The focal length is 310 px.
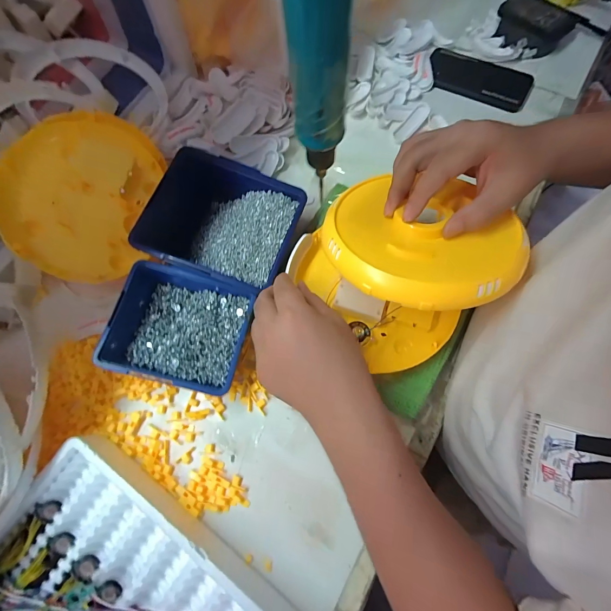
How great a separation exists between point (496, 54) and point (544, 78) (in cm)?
8.2

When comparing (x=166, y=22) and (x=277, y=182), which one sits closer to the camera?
(x=277, y=182)

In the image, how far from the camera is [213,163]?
1.243 ft

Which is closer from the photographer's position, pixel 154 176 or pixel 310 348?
pixel 310 348

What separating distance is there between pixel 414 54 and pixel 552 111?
0.227m

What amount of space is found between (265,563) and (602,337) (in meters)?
0.336

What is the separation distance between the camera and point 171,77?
1.568ft

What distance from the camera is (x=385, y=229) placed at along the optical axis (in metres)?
0.285

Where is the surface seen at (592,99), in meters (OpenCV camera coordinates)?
(0.706, -0.507, 0.754)

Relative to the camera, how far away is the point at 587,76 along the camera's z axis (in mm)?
473

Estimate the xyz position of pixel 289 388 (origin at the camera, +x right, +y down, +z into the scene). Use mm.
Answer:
(-13, 66, 246)

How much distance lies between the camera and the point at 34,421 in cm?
29.2

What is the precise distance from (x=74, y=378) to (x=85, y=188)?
0.230 m

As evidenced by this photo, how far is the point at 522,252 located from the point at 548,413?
14.1 cm

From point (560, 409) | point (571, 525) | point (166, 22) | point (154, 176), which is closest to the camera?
point (571, 525)

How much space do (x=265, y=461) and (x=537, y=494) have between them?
0.789 ft

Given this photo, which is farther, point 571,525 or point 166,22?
point 166,22

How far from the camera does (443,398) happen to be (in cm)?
34.2

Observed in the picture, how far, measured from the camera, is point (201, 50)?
472 millimetres

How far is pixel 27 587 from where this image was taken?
0.278m

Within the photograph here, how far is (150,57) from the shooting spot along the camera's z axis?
474mm

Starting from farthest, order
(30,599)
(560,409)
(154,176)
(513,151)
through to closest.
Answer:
(154,176) → (30,599) → (513,151) → (560,409)

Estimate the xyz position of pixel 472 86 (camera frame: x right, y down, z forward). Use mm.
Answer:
(258, -337, 473)
